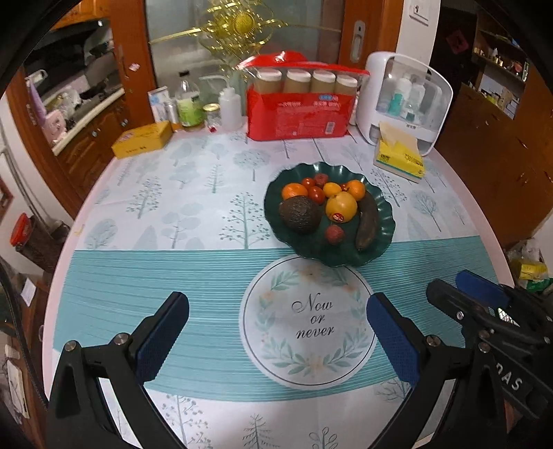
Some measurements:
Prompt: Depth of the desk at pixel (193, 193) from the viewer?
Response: About 40.8 cm.

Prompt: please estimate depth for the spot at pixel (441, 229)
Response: About 37.5 cm.

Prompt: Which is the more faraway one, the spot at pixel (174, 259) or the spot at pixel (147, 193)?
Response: The spot at pixel (147, 193).

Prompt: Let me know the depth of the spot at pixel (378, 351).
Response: About 24.4 cm.

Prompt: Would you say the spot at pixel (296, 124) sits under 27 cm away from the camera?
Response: Nope.

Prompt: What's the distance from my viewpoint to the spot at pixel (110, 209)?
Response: About 38.4 cm.

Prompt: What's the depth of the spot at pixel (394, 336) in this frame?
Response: About 7.5 cm.

